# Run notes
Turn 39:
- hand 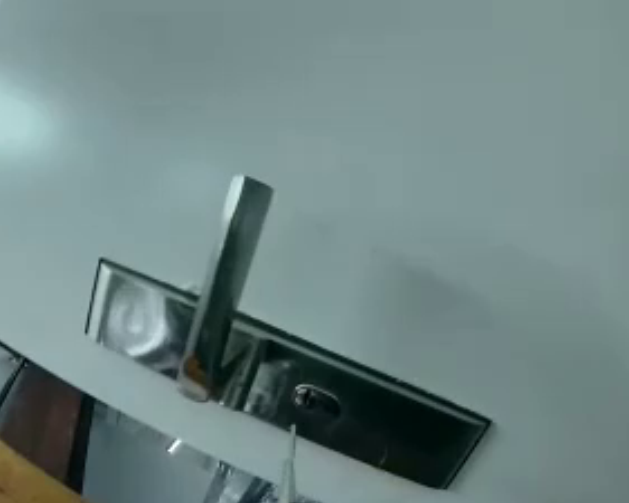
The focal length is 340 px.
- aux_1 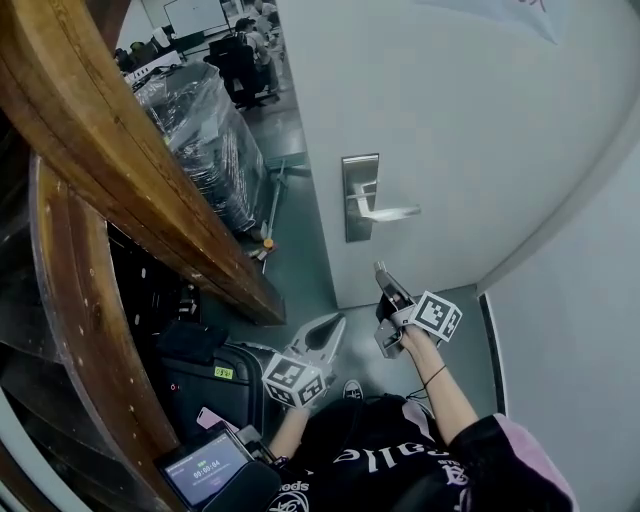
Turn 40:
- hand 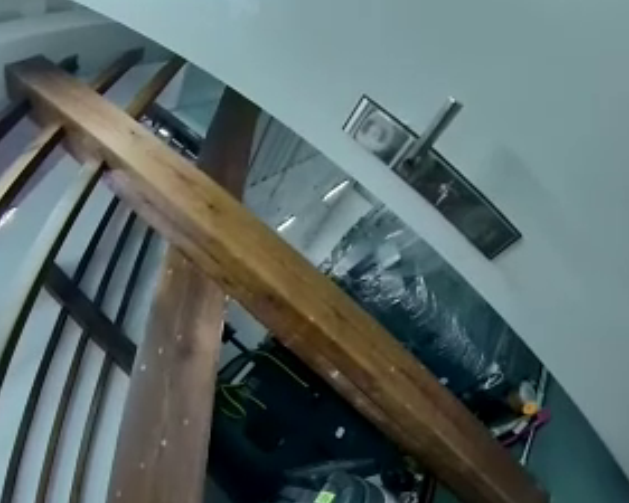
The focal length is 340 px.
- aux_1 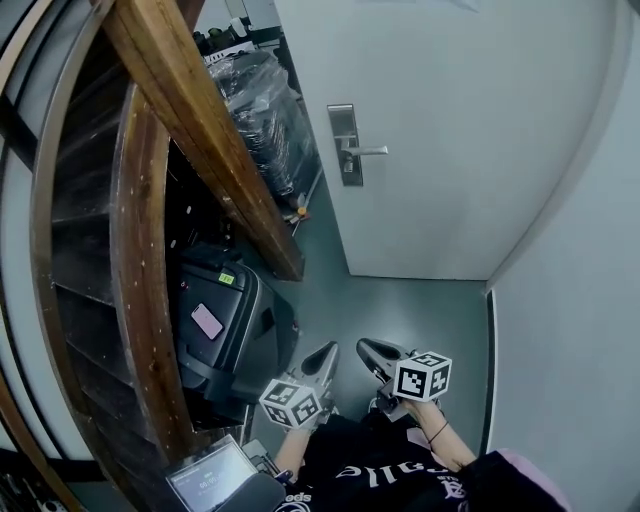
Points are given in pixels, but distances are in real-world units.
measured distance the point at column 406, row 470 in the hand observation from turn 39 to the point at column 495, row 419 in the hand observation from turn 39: 8 centimetres
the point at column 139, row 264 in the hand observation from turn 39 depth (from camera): 25 centimetres
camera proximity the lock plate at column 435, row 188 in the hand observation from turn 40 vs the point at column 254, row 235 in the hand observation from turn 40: the lock plate at column 435, row 188 in the hand observation from turn 40
